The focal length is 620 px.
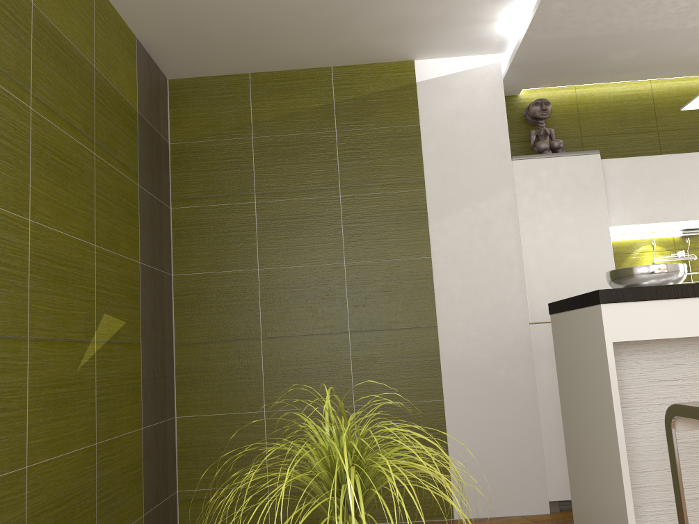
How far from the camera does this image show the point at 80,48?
2.67 meters

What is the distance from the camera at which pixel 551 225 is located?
3693mm

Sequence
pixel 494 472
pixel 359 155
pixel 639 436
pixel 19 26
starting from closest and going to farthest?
pixel 19 26 < pixel 639 436 < pixel 494 472 < pixel 359 155

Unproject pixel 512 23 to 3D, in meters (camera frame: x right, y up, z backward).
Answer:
(0.92, 1.36, -3.50)

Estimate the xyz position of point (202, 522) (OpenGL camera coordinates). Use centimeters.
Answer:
(-84, -148, -351)

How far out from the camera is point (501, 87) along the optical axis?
3825 mm

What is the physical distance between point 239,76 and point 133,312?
169cm

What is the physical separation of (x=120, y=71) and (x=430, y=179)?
183 cm

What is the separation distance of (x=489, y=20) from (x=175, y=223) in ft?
7.16

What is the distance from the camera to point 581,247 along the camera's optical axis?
3.67 m

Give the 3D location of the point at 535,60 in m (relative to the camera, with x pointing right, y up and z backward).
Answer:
(1.15, 1.24, -3.79)

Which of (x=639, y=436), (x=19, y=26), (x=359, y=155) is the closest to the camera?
(x=19, y=26)

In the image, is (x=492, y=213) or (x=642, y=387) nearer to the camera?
(x=642, y=387)

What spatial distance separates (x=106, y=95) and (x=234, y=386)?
1.74 metres

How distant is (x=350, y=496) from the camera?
3.37ft

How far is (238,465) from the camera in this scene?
11.6ft

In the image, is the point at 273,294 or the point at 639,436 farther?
the point at 273,294

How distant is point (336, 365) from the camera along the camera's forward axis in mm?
3613

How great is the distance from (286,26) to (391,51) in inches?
27.7

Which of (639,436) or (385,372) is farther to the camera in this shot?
(385,372)

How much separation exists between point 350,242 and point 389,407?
1.00 metres

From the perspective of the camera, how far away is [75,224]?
2.51 metres

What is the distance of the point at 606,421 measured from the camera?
231cm
